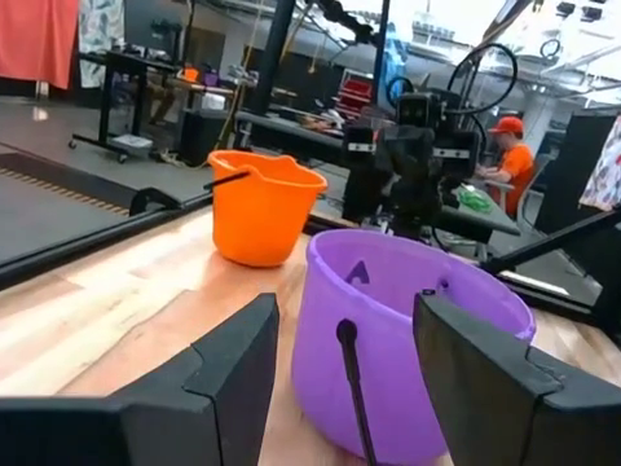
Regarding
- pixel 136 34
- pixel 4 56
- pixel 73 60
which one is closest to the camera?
pixel 136 34

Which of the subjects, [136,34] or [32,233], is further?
[136,34]

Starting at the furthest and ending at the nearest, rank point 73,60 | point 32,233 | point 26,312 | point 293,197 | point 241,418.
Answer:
point 73,60, point 32,233, point 293,197, point 26,312, point 241,418

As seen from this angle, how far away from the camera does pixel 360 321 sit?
26.1 cm

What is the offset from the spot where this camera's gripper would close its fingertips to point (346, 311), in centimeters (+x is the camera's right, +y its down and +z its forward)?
(1.3, 3.0, 15.9)

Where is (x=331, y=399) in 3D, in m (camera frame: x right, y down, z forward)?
(0.015, 0.117, 0.293)

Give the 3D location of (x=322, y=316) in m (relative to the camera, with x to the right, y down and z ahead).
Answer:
(0.008, 0.057, 0.288)

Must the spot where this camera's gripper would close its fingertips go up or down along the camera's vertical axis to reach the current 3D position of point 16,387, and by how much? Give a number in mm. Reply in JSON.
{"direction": "down", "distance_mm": 90}

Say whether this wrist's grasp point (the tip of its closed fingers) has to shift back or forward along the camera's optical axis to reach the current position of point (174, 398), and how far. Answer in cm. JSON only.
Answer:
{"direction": "back", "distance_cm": 5.2}

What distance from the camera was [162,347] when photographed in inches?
14.79

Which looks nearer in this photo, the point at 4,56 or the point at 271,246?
the point at 271,246

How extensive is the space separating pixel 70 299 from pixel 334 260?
0.262 m

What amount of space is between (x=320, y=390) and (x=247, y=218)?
0.285 meters

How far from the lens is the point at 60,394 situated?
0.978ft

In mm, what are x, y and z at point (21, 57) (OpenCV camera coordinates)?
(-3580, -2170, 5136)

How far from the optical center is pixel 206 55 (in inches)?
205.27

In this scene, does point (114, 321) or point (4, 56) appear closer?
point (114, 321)

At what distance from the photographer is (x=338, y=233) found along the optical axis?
1.235ft

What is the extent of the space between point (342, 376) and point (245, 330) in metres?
0.216

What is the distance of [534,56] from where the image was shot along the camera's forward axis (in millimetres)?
5162

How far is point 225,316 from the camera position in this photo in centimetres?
45.0

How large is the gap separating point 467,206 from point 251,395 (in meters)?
1.153

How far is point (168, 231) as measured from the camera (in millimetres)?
623

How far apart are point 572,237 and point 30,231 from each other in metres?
2.623

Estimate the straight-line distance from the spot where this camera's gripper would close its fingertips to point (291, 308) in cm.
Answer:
39.9

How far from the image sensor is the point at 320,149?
1104 millimetres

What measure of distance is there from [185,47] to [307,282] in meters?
4.760
